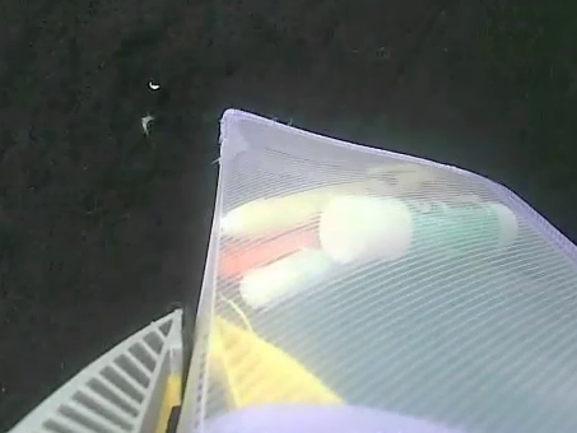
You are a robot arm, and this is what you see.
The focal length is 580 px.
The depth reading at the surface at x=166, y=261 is 10.2 inches.
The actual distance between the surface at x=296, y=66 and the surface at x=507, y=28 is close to 4.1 inches.
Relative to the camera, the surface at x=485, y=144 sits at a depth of 11.2 inches.
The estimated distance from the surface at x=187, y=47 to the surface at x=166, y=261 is 3.8 inches.
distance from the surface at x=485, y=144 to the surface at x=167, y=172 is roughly 6.0 inches
